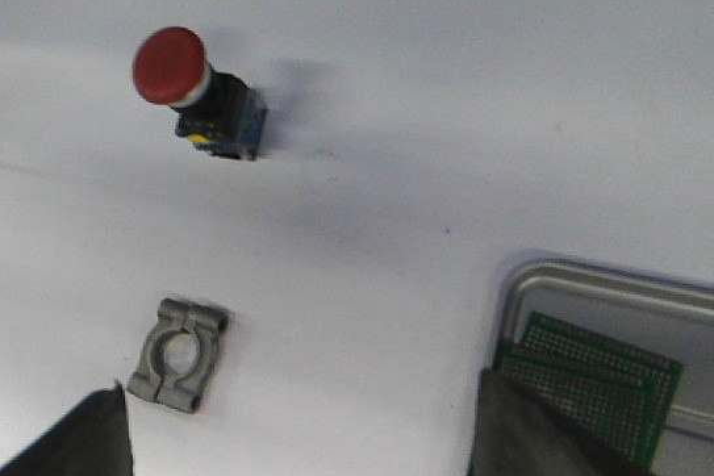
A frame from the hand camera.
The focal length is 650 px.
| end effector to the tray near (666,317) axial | 14.2 centimetres |
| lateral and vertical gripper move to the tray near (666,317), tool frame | right: 14.9 centimetres and down: 4.6 centimetres |
